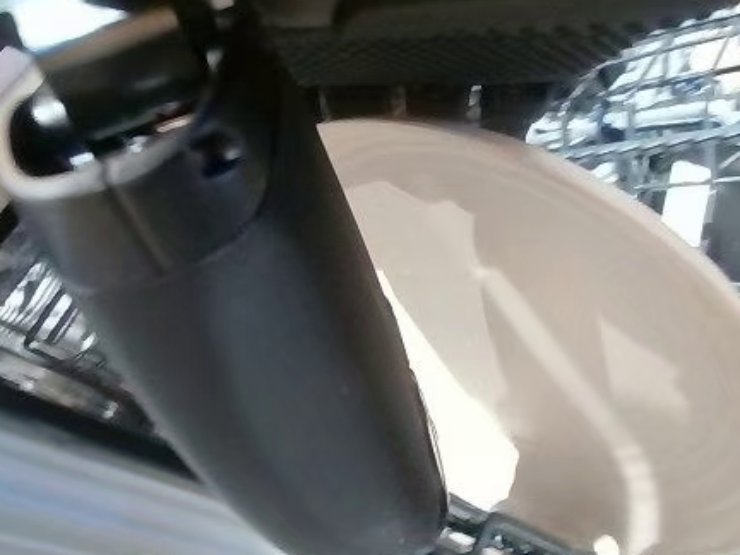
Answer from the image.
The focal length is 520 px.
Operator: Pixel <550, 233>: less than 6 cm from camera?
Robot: Nope
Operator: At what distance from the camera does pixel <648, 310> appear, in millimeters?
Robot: 139 mm
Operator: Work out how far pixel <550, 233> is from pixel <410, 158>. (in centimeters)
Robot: 3.9 cm
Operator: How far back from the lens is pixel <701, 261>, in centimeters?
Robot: 11.9 cm
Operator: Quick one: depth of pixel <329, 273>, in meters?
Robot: 0.064 m
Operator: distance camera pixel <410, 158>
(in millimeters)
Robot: 119 mm
